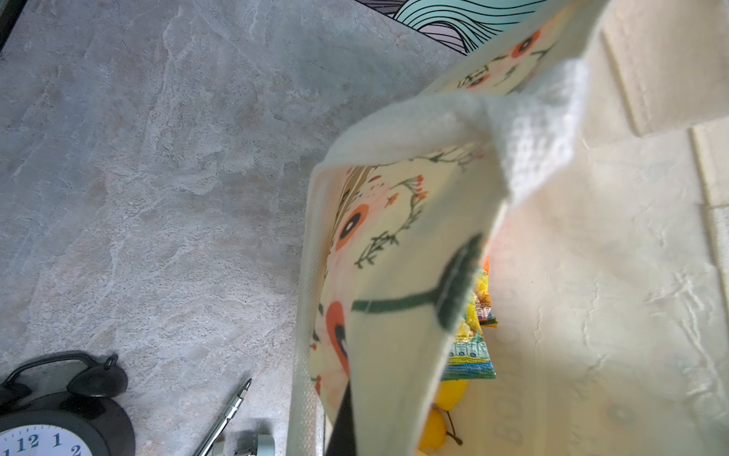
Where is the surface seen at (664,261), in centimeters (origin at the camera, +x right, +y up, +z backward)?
(22.7, -2.4, -20.6)

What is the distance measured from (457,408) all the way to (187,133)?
40.4cm

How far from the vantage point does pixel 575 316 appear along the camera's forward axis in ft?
0.831

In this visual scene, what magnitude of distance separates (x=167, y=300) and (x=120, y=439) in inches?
4.05

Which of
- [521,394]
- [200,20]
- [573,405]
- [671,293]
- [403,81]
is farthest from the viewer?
[403,81]

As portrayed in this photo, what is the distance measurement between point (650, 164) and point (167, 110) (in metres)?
0.434

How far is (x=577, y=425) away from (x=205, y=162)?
1.411 ft

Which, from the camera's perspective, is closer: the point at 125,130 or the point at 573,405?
the point at 573,405

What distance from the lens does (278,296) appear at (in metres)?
0.294

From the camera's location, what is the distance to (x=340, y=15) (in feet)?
1.374

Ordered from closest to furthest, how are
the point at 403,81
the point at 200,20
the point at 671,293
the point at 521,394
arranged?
the point at 671,293 → the point at 521,394 → the point at 200,20 → the point at 403,81

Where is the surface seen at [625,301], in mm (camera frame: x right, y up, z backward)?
(220, -58, -229)

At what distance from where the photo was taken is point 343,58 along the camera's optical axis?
0.403 metres

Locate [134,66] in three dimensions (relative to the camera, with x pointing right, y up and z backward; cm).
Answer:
(-25.1, 16.5, -29.2)

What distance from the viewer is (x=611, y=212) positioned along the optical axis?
0.720ft

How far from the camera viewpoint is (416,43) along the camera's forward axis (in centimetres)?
46.8

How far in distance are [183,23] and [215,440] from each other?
427mm

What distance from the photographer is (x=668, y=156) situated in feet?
0.598

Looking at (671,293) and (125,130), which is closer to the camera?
(671,293)

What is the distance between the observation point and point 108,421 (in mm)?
203

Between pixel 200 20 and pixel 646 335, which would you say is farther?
pixel 200 20

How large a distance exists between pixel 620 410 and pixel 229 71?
0.504m

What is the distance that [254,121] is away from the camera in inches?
12.94
